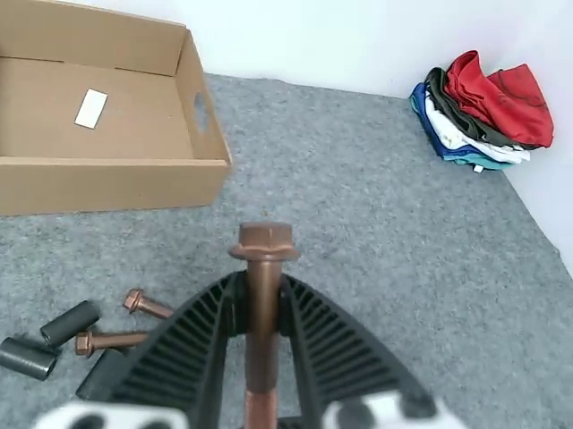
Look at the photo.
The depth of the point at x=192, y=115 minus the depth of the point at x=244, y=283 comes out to 306 mm.
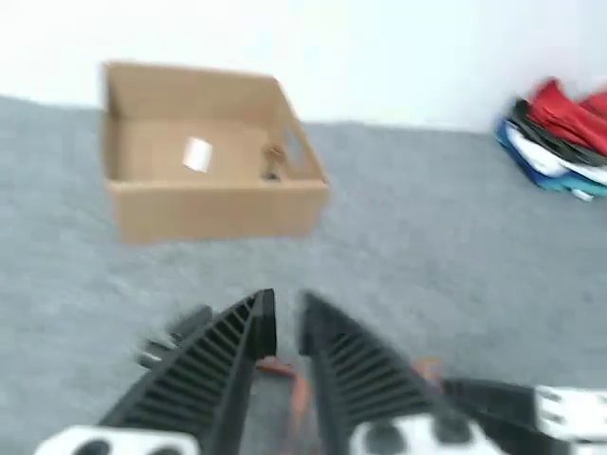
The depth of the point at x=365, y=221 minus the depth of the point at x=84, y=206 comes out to 93 mm.
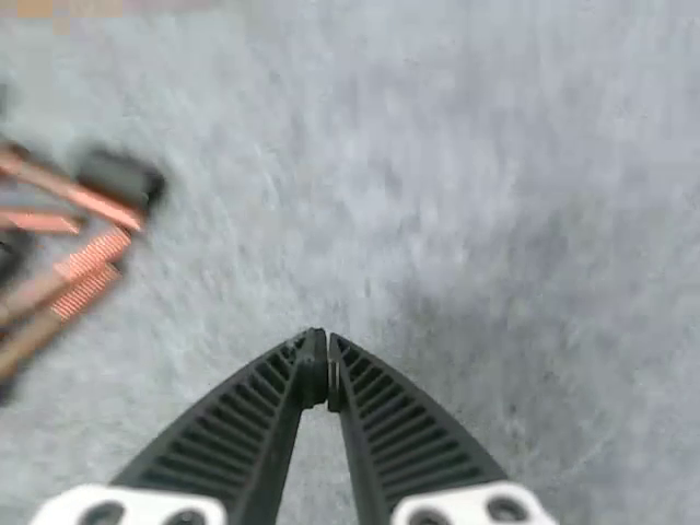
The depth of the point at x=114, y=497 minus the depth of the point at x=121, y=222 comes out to -132 mm.
